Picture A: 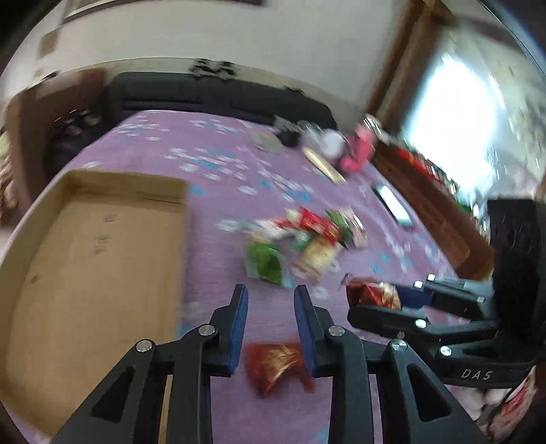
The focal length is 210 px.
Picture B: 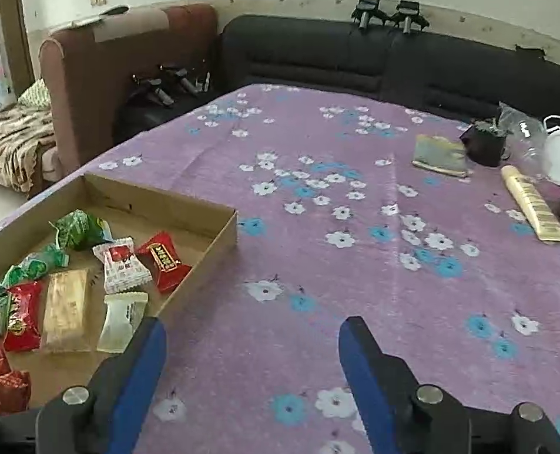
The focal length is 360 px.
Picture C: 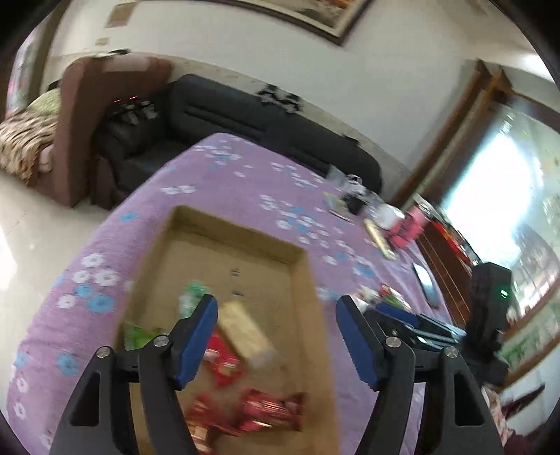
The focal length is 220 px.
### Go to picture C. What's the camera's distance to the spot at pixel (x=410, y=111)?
Approx. 1.392 m

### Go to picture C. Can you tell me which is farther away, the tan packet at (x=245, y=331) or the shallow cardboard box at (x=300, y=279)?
The shallow cardboard box

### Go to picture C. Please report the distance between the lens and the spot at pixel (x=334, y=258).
Approx. 0.429 m

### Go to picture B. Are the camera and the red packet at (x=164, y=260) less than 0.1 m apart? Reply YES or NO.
NO

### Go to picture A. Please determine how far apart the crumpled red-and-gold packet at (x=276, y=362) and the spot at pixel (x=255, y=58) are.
Approx. 1.842 m

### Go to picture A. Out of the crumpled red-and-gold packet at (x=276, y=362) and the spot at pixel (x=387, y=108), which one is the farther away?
The spot at pixel (x=387, y=108)

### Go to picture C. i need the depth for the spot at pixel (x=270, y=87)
Approx. 1.309 m

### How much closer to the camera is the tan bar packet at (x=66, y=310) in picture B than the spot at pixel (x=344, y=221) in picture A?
0.081 m

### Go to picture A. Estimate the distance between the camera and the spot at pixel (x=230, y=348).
Approx. 0.069 m

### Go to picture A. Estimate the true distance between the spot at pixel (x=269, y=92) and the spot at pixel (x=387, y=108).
Approx. 0.912 m

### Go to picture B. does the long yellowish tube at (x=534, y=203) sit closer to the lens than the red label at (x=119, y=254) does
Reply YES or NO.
NO

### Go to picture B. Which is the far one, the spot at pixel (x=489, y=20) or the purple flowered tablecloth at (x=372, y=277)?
The spot at pixel (x=489, y=20)

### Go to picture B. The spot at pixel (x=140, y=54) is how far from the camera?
Approx. 1.352 m

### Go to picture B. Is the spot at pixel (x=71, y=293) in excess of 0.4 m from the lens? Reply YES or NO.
NO

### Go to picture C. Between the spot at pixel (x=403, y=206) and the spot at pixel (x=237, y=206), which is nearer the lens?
The spot at pixel (x=237, y=206)

